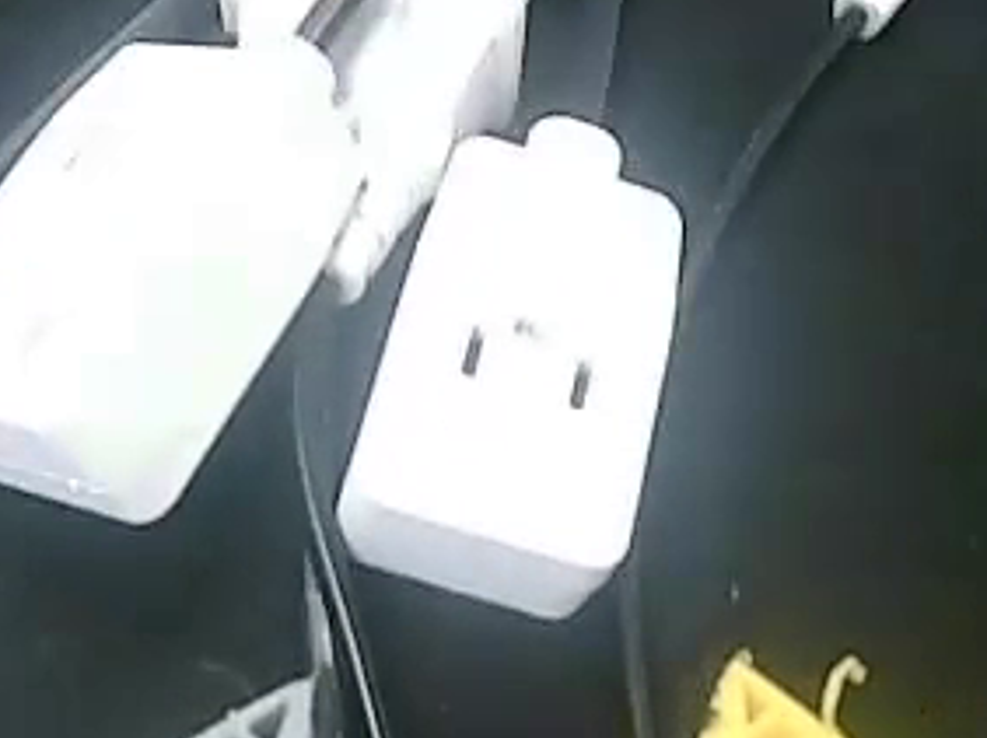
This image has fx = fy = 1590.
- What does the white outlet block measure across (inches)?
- 1.2 in.
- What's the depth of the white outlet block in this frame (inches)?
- 6.7 in.
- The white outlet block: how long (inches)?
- 2.3 in.
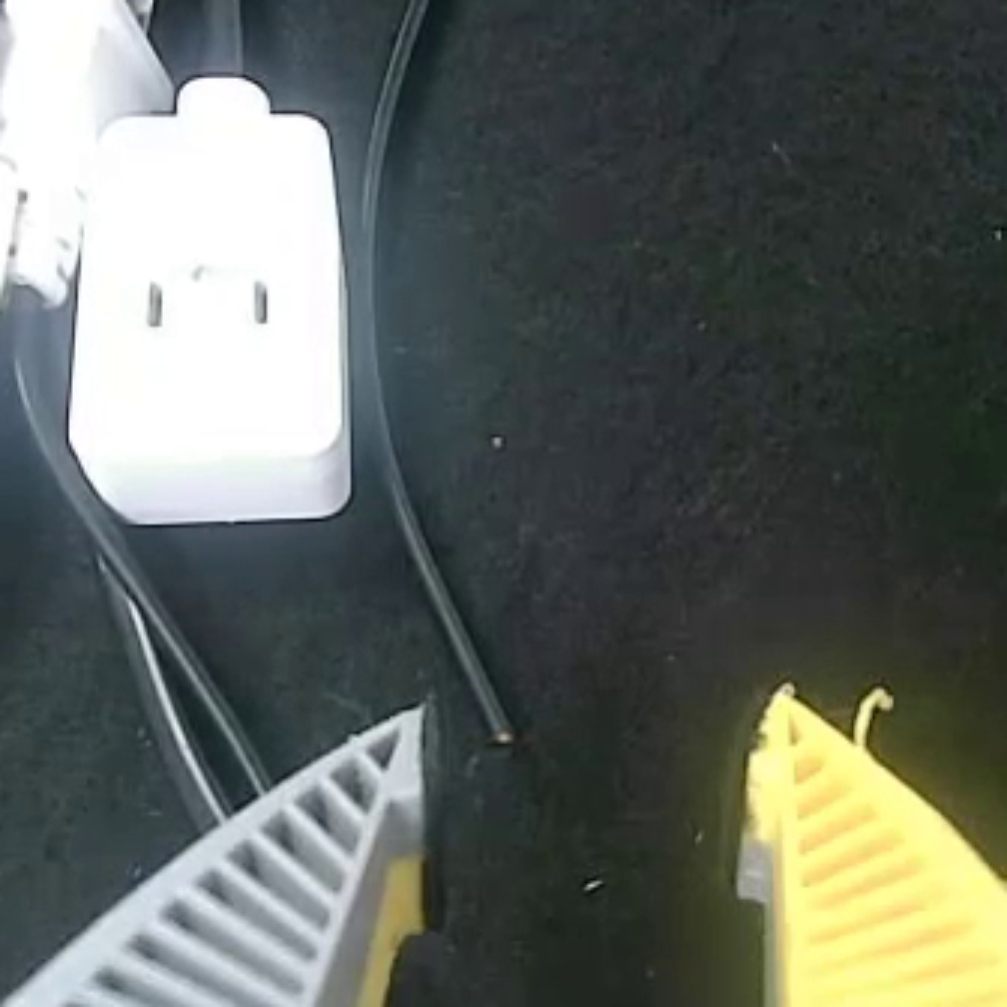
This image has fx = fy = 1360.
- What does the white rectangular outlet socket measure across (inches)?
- 1.2 in.
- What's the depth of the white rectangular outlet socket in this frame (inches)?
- 6.3 in.
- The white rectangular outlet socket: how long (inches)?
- 2.3 in.
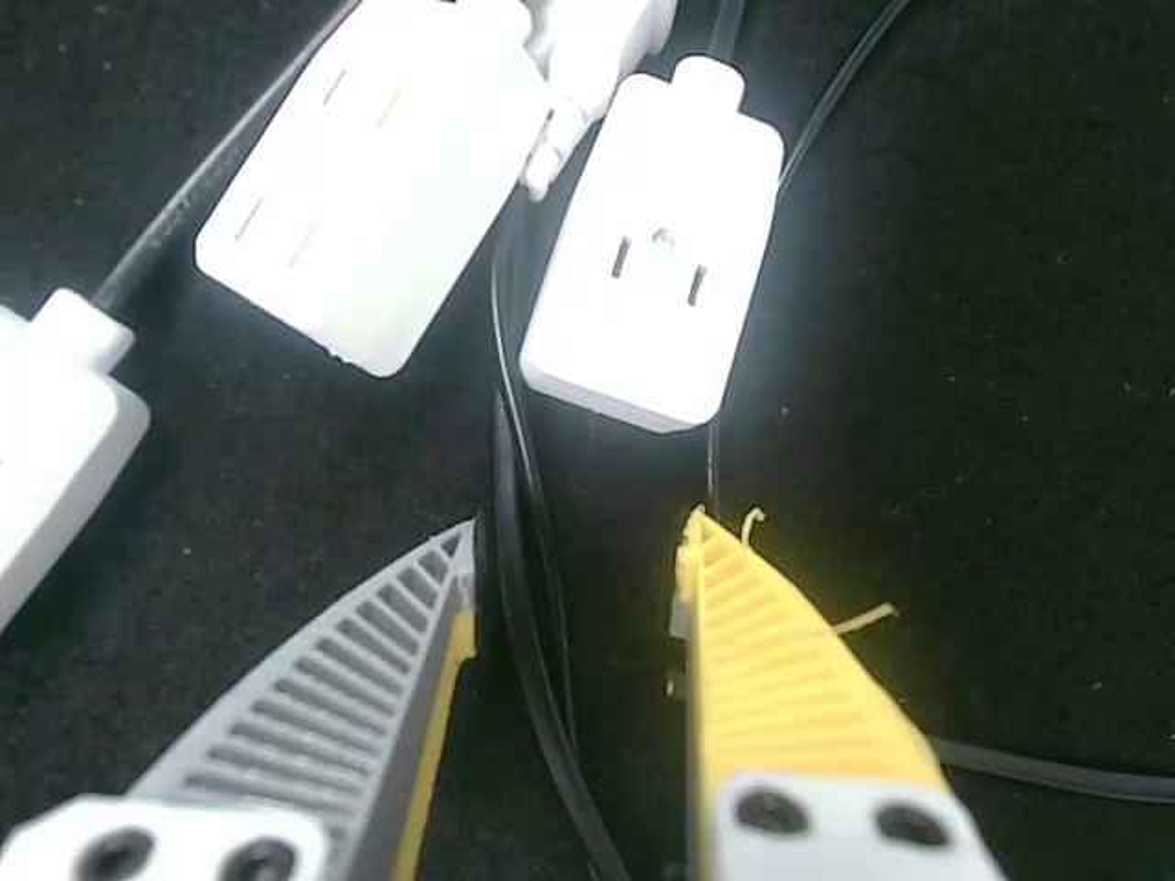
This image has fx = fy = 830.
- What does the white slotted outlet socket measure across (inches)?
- 1.2 in.
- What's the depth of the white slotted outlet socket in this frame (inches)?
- 4.9 in.
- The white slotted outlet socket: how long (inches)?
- 2.3 in.
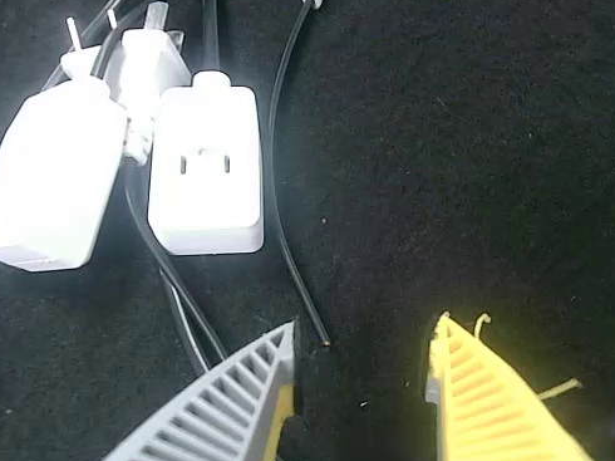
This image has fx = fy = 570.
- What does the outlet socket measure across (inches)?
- 1.2 in.
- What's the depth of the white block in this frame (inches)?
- 6.0 in.
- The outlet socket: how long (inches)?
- 2.3 in.
